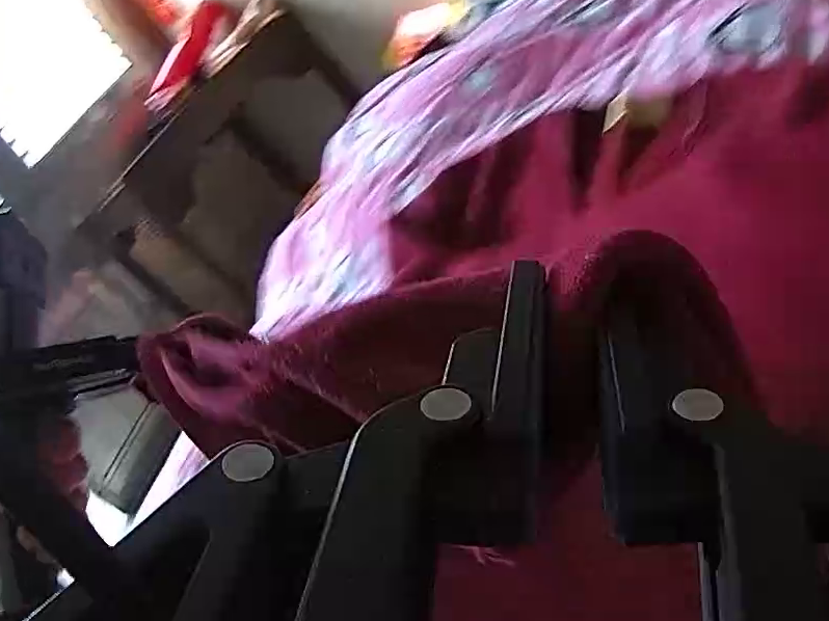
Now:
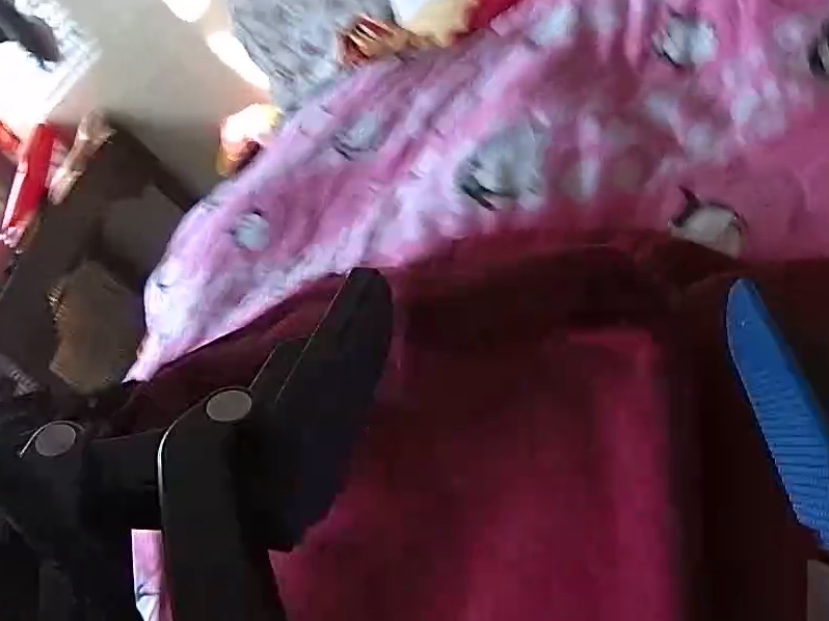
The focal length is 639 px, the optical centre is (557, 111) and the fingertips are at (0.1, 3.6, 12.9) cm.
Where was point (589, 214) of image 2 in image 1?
[819, 67]
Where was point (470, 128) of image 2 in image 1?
[709, 8]
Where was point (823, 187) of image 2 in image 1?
out of view
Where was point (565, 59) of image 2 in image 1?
out of view
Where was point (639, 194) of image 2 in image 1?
out of view
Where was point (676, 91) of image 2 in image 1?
out of view
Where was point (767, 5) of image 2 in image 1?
out of view
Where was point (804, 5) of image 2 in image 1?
out of view
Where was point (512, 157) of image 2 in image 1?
[756, 26]
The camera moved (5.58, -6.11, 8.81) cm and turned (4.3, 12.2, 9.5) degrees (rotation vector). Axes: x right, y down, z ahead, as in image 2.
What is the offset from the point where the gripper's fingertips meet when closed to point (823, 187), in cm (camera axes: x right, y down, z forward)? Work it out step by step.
Match in image 1: out of view, so can't triangulate
Depth ≈ 21.2 cm
Right of the camera ≈ 9.5 cm
Down from the camera ≈ 2.7 cm
Offset = (right, down, depth) − fingertips = (9.5, 2.7, 21.2) − (0.1, 3.6, 12.9) = (9.4, -0.9, 8.3) cm
Is that point where the fingertips would close? no
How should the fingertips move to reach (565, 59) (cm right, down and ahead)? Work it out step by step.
Match in image 1: out of view, so can't triangulate
Depth ≈ 37.5 cm
Right of the camera = (x − centre x) × depth / focal length = (565 − 557) × 37.5 / 639 = 0.5 cm
Down from the camera = (y − centre y) × depth / focal length = (59 − 111) × 37.5 / 639 = -3.1 cm
Offset = (right, down, depth) − fingertips = (0.5, -3.1, 37.5) − (0.1, 3.6, 12.9) = (0.4, -6.7, 24.6) cm
Is that point where the fingertips would close? no
